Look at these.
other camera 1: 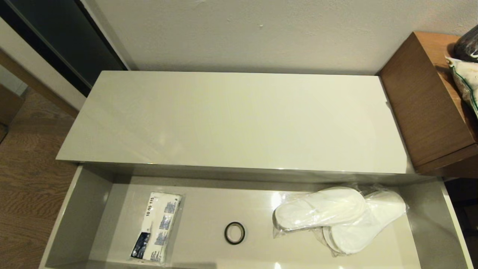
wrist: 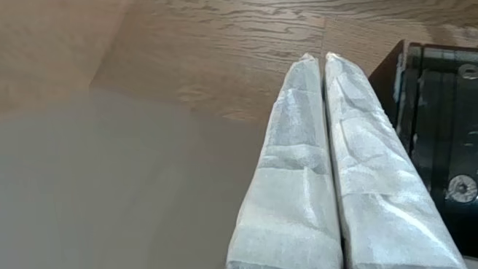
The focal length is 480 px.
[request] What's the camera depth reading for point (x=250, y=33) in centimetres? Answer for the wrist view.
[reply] 96.3 cm
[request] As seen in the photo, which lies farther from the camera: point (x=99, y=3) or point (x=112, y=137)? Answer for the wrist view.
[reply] Point (x=99, y=3)
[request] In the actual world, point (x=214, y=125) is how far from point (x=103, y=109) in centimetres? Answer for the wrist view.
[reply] 24.7 cm
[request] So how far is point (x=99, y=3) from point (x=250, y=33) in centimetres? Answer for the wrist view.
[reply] 38.9 cm
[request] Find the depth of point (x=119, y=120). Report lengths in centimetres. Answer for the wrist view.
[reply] 97.1 cm
